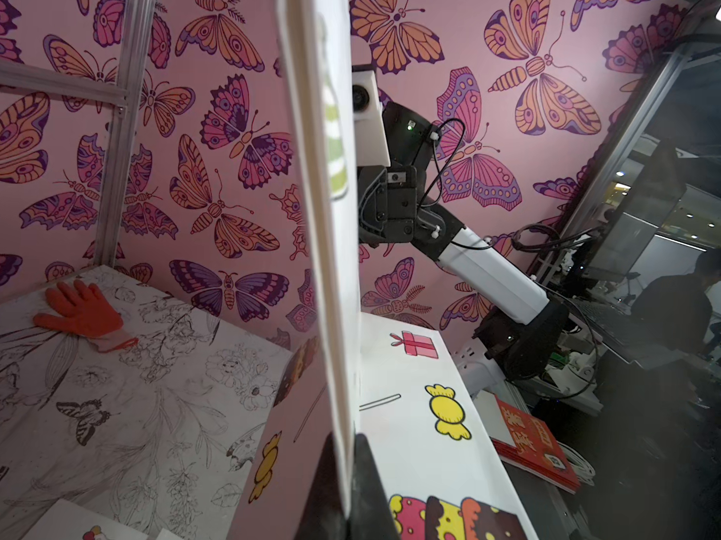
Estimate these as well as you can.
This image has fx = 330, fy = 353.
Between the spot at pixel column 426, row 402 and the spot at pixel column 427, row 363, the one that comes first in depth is the spot at pixel column 426, row 402.
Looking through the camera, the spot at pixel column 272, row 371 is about 0.742m away.
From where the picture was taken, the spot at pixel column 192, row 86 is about 0.702m away.
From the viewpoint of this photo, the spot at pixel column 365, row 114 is 0.287m away.
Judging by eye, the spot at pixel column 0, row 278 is 0.616m from the camera.
